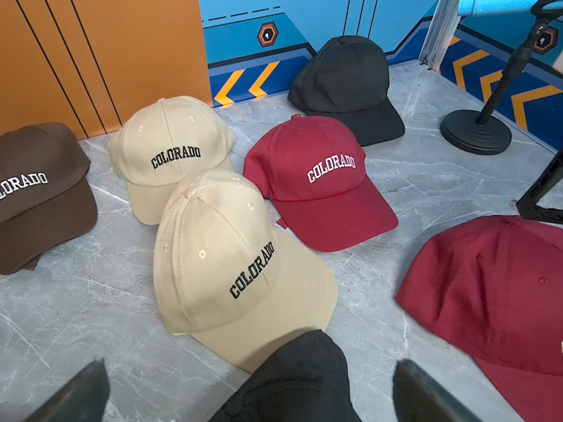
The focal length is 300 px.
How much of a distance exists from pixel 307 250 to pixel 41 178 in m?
0.401

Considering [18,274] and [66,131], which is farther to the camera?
[66,131]

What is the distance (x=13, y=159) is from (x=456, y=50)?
0.956 m

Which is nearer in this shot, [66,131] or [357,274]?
[357,274]

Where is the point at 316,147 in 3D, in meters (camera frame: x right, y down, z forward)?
(0.046, -0.085, 0.426)

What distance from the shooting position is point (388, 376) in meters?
0.338

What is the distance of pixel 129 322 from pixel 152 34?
18.30 inches

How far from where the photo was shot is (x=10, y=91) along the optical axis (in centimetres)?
47.4

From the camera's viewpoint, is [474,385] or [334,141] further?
[334,141]

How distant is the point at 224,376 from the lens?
32.4 centimetres

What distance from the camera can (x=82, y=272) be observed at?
0.385 meters

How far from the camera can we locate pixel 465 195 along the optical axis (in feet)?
1.667

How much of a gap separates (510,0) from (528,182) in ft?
0.858

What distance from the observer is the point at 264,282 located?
0.350 meters

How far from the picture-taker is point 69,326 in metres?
0.341

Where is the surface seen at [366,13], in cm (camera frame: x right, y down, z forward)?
(18.8, -41.7, 68.7)

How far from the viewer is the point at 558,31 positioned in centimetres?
60.2
